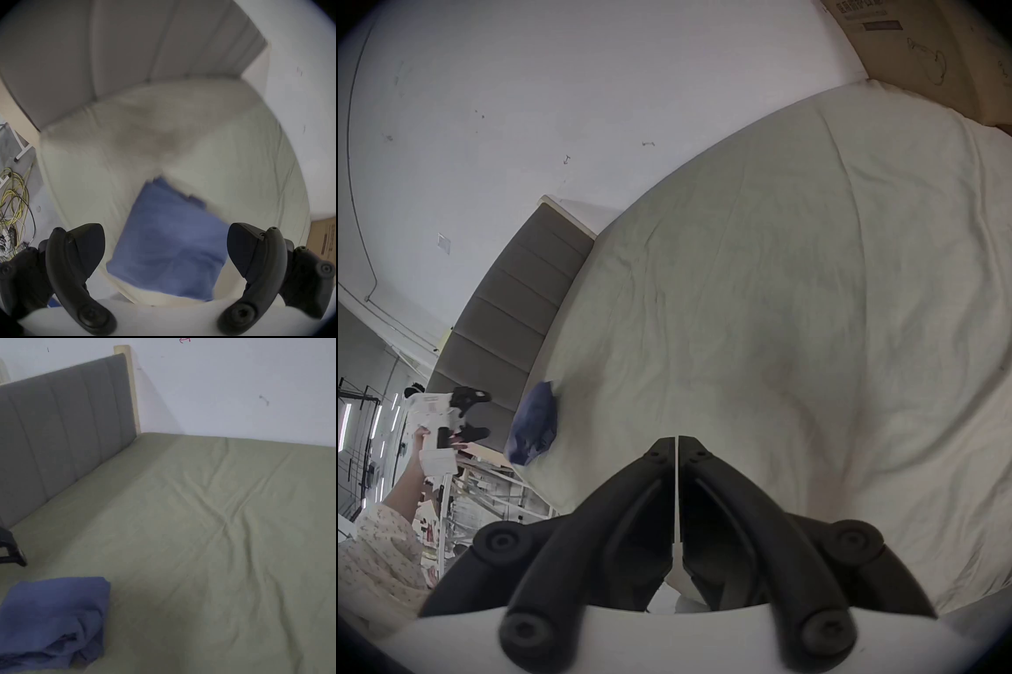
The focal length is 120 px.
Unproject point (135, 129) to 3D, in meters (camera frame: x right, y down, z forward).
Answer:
(-0.069, -0.084, 0.254)

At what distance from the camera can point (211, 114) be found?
1.142ft

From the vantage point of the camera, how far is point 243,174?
32.2 centimetres

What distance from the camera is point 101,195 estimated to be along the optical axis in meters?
0.20

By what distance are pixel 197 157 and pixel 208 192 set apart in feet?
0.28

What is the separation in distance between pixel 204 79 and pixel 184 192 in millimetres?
458

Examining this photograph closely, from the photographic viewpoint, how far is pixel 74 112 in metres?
0.22

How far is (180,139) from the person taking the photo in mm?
282

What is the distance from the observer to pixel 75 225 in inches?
6.48

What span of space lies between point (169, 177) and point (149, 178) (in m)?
0.04

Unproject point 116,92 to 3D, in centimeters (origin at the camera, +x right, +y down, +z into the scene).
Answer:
(-13.1, -19.7, 26.7)

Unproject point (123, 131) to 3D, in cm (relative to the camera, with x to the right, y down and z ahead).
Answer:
(-9.3, -7.8, 24.4)

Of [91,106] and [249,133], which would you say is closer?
[91,106]

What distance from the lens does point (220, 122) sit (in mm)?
350

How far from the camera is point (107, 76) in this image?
0.20 m

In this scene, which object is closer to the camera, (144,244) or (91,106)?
(144,244)

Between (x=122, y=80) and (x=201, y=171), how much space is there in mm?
294

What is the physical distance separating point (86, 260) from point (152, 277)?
0.629 ft

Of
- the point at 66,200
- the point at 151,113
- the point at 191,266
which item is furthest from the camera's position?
the point at 151,113

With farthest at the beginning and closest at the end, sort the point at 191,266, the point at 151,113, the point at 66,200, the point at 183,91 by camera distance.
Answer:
the point at 183,91 → the point at 151,113 → the point at 191,266 → the point at 66,200

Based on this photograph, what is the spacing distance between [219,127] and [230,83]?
1.299ft

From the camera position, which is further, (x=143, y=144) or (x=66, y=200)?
(x=143, y=144)

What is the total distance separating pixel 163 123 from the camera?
27.9 cm
